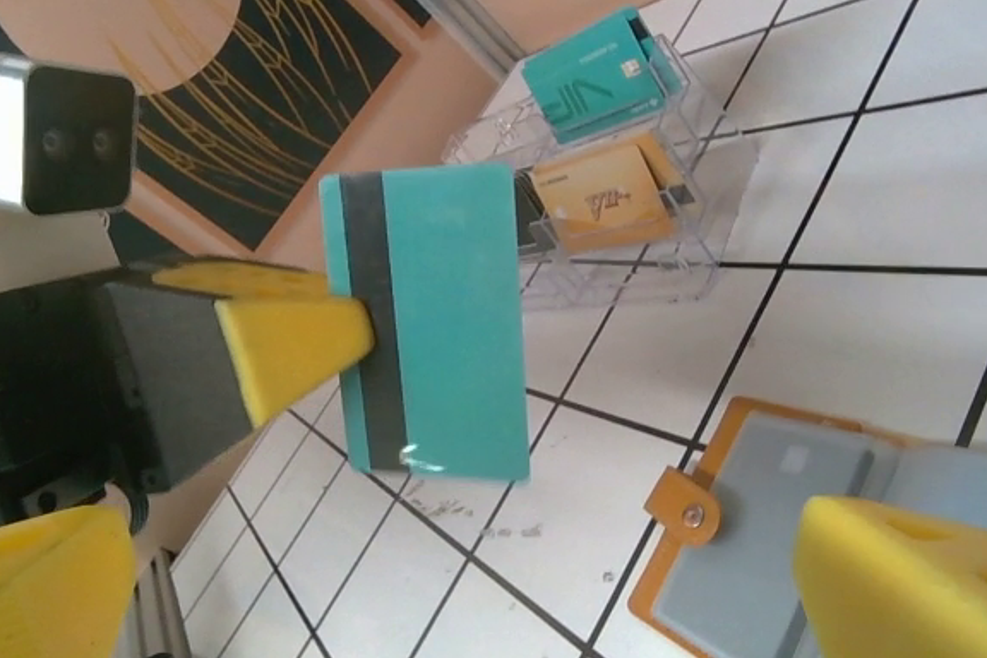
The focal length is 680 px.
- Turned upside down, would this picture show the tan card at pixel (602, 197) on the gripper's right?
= no
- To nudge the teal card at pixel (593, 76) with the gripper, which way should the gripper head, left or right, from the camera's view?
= right
